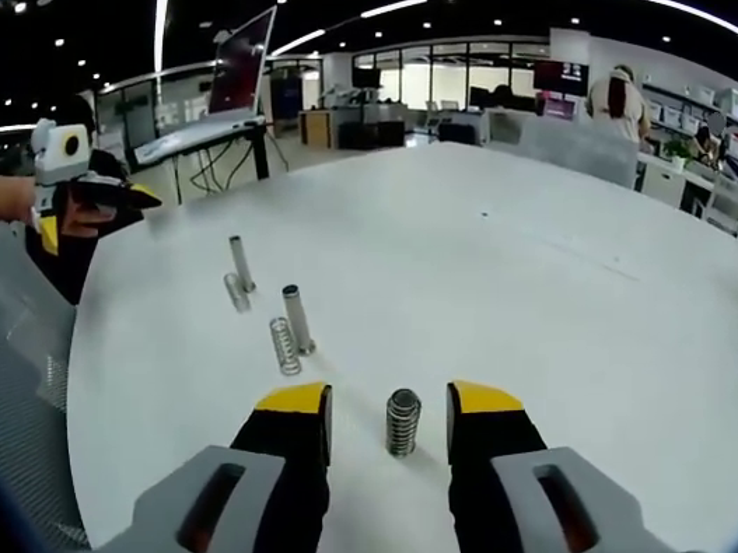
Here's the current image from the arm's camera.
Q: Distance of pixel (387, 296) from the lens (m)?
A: around 0.279 metres
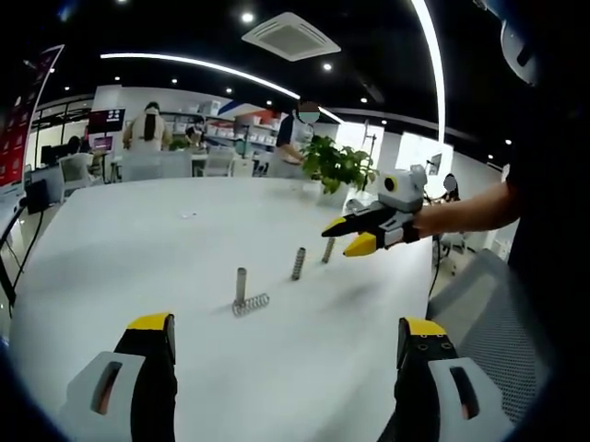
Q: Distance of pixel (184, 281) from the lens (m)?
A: around 0.256 metres
